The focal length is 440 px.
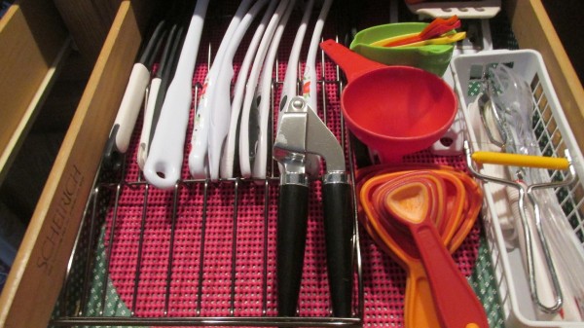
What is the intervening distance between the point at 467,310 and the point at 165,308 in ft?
0.95

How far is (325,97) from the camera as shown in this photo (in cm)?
58

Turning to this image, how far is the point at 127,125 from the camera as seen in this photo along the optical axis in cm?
53

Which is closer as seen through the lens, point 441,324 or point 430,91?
point 441,324

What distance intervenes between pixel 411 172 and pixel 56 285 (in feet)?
1.25

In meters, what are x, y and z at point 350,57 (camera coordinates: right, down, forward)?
(0.07, -0.13, 0.54)

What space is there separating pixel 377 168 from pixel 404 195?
67 mm

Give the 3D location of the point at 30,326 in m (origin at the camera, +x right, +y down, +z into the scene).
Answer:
(-0.23, 0.15, 0.39)

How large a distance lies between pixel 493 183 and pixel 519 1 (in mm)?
266

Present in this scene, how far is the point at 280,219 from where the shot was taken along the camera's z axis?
43 centimetres

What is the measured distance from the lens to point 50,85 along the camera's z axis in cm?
63

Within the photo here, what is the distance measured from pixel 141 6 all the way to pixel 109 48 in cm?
12

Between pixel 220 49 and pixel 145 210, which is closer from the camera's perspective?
pixel 145 210

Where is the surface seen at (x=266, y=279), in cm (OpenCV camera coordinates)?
(-3, 12, 45)

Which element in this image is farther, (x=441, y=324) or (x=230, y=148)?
(x=230, y=148)

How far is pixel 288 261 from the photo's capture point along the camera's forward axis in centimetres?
41

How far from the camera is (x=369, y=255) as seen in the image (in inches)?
18.8

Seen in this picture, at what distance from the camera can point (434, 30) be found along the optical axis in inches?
21.3

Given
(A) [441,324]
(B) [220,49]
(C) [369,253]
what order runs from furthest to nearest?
1. (B) [220,49]
2. (C) [369,253]
3. (A) [441,324]

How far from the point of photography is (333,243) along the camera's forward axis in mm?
420

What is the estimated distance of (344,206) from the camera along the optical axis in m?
0.43

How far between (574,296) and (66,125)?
3.17 feet

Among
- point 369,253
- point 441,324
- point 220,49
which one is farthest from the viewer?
point 220,49
